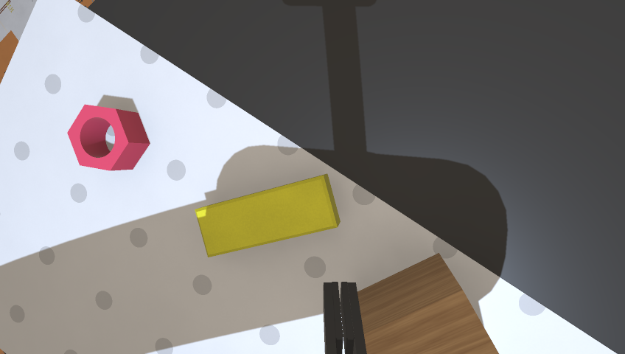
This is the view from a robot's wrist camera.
**Question:** How far is the block at [421, 313] from where the picture was taken, in metres? Use a full sentence.
**Answer:** From the lens, the block at [421, 313] is about 0.121 meters away.

**Question:** What's the 3D distance the nut at [95, 142] to the block at [421, 313], in metres? Use a full sentence.
**Answer:** The block at [421, 313] lies at a distance from the nut at [95, 142] of about 0.185 meters.

**Question:** i need the depth for the nut at [95, 142]
Answer in metres. Use a full sentence.
**Answer:** From the lens, the nut at [95, 142] is about 0.186 meters away.

**Question:** Let me know the depth of the spot at [138, 23]. Answer in metres. Use a full sentence.
**Answer:** The spot at [138, 23] has a depth from the camera of 0.185 meters.

**Question:** Of the spot at [154, 102] and the spot at [492, 184], which sits deeper in the scene? Use a full sentence.
**Answer:** Out of the spot at [154, 102] and the spot at [492, 184], the one further from the camera is the spot at [154, 102].

**Question:** At what distance from the camera does the spot at [507, 72] appear, in metres? Tell me briefly.
**Answer:** The spot at [507, 72] sits 0.153 meters from the camera.

**Question:** How far is the spot at [570, 320] from me, looking through this camera, in metres? Use a full sentence.
**Answer:** The estimated depth of the spot at [570, 320] from the camera is 0.155 meters.

**Question:** The spot at [490, 160]: less than 0.2 meters from camera? Answer yes or no.
**Answer:** yes

